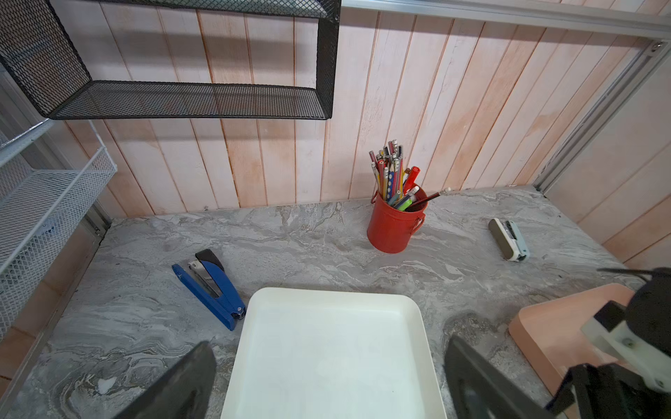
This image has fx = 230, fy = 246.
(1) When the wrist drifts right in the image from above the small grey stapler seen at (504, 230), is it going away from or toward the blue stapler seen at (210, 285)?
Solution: away from
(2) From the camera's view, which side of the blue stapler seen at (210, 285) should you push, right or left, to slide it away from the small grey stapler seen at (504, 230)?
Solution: right
